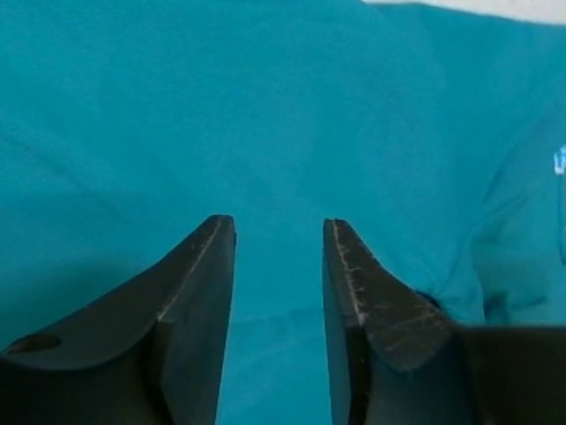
From the viewpoint of this photo, point column 409, row 127 is 0.301 meters away.
The distance separating point column 475, row 145 and point column 2, row 278 is roughly 0.256 meters.
Relative to the camera, point column 2, row 278 sits at a depth of 0.180 meters.
Of point column 475, row 145 and point column 126, row 24, the lower depth value goes to point column 126, row 24.
In this image, the depth of point column 212, row 185 is roughly 0.226 meters.
The estimated depth of point column 173, row 305 from the camera is 0.092 meters.
